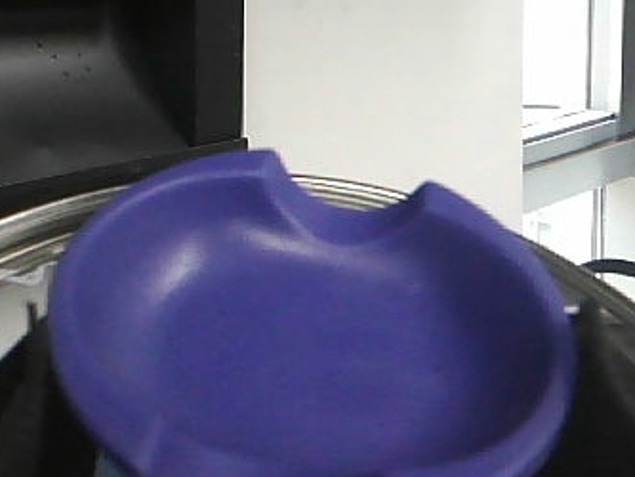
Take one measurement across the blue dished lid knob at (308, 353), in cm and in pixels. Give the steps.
Actual size ≈ 5.7 cm
Opposite edges: (51, 303), (567, 404)
Size in the image = √((567 − 51)² + (404 − 303)²) = 526 px
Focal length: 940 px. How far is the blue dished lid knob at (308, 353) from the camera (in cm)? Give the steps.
Depth = focal length × actual size / size in the image = 940 × 5.7 / 526 = 10.2 cm
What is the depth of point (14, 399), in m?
0.088
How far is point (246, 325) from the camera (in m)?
0.113
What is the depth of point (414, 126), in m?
0.721
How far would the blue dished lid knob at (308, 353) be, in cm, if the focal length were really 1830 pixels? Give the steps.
Depth = focal length × actual size / size in the image = 1830 × 5.7 / 526 = 19.8 cm
